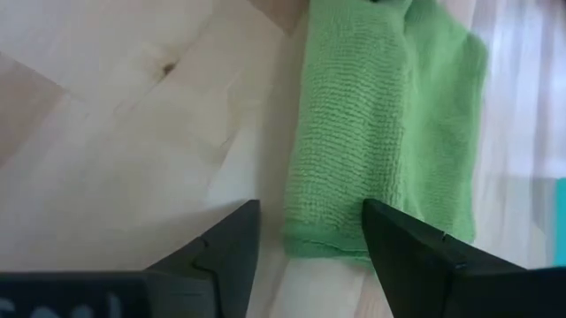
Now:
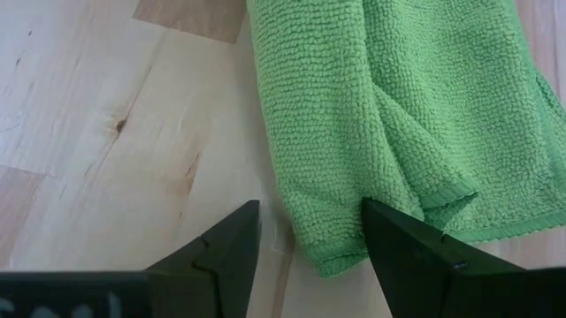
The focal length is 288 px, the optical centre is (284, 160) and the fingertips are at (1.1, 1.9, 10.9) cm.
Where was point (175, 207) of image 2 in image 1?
[204, 173]
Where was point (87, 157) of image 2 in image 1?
[123, 89]
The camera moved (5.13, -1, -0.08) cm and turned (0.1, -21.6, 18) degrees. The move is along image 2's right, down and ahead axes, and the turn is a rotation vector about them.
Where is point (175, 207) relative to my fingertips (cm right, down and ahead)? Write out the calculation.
In image 1: (204, 173)
Lens distortion: small
Corrected for the turn = (204, 173) rotated by (-0.1, 21.6, -18) degrees = (321, 180)
Parallax in x = 321 - 175 = 146 px
Pixels from centre = 321 - 284 = 37 px
Depth = (focal length · move right - pixels from centre · move ahead) / parallax = (288 · 5.13 - 37 · (-0.08)) / 146 = (1477.44 - (-2.96)) / 146 = 1480.4 / 146 = 10.1 cm
Right of the camera = (x - centre x) · depth / focal length = (175 - 284) · 10.1 / 288 = -3.8 cm
Down from the camera = (y - centre y) · depth / focal length = (207 - 160) · 10.1 / 288 = 1.6 cm
Offset = (right, down, depth) - fingertips = (-3.8, 1.6, 10.1) - (1.1, 1.9, 10.9) = (-4.9, -0.3, -0.8) cm
Would closing now pinch that exact spot? maybe
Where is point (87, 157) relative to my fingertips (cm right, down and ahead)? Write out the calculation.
In image 1: (123, 89)
Lens distortion: small
Corrected for the turn = (123, 89) rotated by (-0.1, 21.6, -18) degrees = (233, 129)
Parallax in x = 233 - 87 = 146 px
Pixels from centre = 233 - 284 = -51 px
Depth = (focal length · move right - pixels from centre · move ahead) / parallax = (288 · 5.13 - (-51) · (-0.08)) / 146 = (1477.44 - 4.08) / 146 = 1473.36 / 146 = 10.1 cm
Right of the camera = (x - centre x) · depth / focal length = (87 - 284) · 10.1 / 288 = -6.9 cm
Down from the camera = (y - centre y) · depth / focal length = (157 - 160) · 10.1 / 288 = -0.1 cm
Offset = (right, down, depth) - fingertips = (-6.9, -0.1, 10.1) - (1.1, 1.9, 10.9) = (-8.0, -2.0, -0.8) cm
Would closing now pinch that exact spot? no
